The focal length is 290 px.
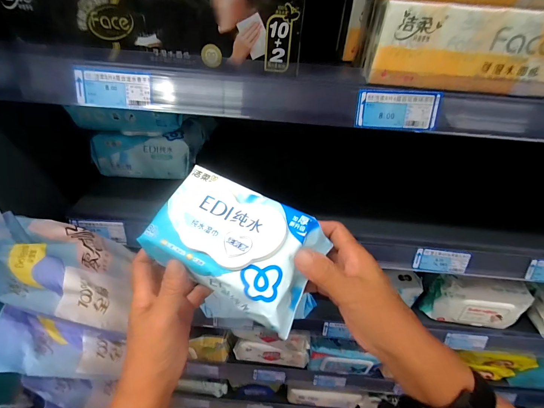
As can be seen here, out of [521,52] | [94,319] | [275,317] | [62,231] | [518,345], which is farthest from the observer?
[518,345]

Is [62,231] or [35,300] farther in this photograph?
[62,231]

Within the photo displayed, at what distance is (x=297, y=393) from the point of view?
2.800 ft

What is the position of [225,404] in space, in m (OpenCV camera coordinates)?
(-0.144, 0.624, 0.886)

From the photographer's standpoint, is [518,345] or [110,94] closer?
[110,94]

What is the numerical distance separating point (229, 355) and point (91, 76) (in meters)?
0.690

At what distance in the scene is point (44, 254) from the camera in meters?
0.324

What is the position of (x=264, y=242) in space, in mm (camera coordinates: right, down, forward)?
(-7, 35, 264)

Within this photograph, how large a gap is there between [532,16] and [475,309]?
51.0 centimetres

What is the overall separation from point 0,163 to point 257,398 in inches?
35.43

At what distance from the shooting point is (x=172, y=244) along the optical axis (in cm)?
27.5

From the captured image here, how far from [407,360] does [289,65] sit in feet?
0.995

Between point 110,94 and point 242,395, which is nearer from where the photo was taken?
point 110,94

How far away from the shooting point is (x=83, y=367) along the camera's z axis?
32.0 centimetres

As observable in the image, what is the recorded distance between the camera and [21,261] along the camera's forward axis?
30.1 cm

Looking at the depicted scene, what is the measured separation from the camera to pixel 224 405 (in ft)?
2.908

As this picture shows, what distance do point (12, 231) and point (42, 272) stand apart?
6.8cm

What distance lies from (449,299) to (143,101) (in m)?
0.620

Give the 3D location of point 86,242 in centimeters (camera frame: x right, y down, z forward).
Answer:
(-24.7, 5.1, 37.6)

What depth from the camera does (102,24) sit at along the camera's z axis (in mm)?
293

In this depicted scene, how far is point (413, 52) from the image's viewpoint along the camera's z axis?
282mm

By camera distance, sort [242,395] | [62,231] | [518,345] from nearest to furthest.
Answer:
[62,231] → [518,345] → [242,395]

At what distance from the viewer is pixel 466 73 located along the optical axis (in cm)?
29.4
